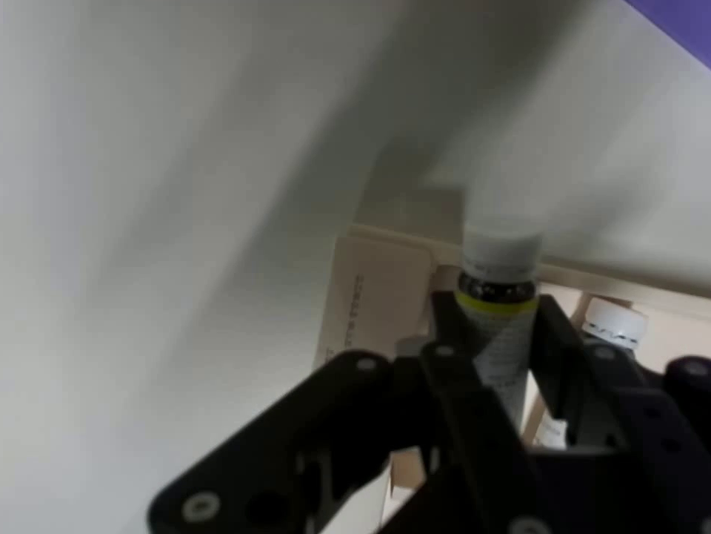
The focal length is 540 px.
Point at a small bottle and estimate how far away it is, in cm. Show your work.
Pixel: (498, 291)
Edges: (466, 316), (533, 325)
Span in the image = √((533 - 466)² + (325 - 316)²) = 68 px
Real span ≈ 2.0 cm
Depth = focal length × real span / span in the image = 540 × 2.0 / 68 = 15.9 cm
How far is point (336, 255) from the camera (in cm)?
20.0
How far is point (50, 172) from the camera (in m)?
0.209
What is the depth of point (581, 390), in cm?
12.3
